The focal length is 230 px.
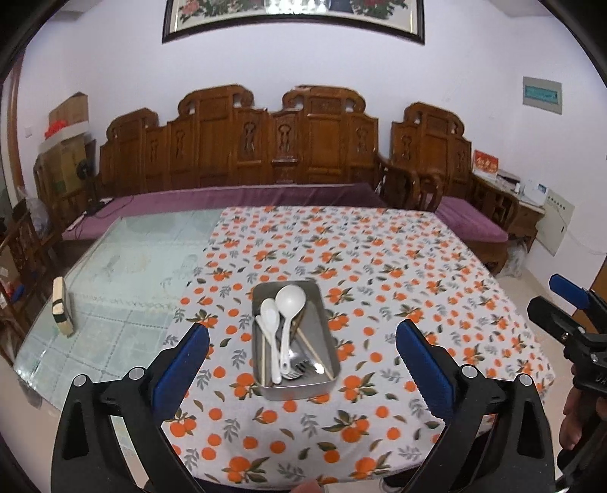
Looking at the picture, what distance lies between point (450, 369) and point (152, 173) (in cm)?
177.8

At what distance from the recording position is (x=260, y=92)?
1.177 meters

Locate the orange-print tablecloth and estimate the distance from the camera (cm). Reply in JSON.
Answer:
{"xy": [379, 272], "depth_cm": 54.3}

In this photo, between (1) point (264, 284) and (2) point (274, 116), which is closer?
(1) point (264, 284)

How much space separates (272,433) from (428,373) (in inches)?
10.93

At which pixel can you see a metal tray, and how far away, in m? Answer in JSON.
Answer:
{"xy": [300, 393], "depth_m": 0.283}

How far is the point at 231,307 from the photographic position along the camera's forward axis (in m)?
0.441

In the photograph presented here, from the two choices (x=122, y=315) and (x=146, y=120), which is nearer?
(x=122, y=315)

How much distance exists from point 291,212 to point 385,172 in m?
0.725

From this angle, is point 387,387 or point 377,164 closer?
point 387,387

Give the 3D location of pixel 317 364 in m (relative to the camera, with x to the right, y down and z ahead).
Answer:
(0.023, 0.172, 0.348)

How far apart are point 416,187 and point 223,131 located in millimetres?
1162

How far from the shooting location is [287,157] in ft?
4.386

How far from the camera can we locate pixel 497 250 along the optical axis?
1015mm

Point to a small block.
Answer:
(61, 307)

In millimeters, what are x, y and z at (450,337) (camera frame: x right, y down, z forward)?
(295, 159, 381)

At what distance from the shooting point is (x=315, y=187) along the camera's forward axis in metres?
1.321

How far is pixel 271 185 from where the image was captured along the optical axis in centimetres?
136.8

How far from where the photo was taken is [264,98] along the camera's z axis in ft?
3.932

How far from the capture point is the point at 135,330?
37.3 centimetres
